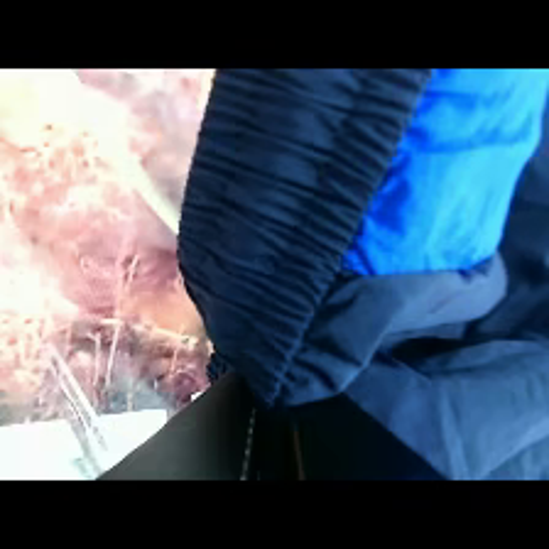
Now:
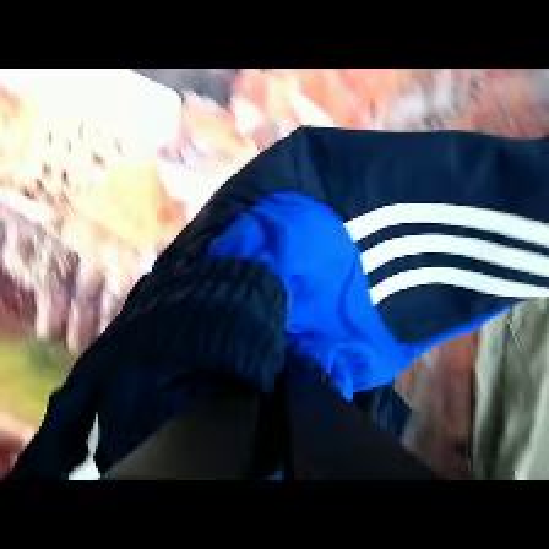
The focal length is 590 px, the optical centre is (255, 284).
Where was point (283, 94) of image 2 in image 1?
out of view
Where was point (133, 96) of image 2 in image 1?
out of view
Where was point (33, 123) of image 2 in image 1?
out of view
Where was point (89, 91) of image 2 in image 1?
out of view
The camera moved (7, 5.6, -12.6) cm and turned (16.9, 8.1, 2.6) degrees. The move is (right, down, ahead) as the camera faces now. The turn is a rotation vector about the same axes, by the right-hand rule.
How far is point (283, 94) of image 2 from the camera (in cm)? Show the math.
Match in image 1: out of view, so can't triangulate
Estimated depth ≈ 48.1 cm
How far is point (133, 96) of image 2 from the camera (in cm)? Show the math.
Match in image 1: out of view, so can't triangulate
Estimated depth ≈ 39.3 cm
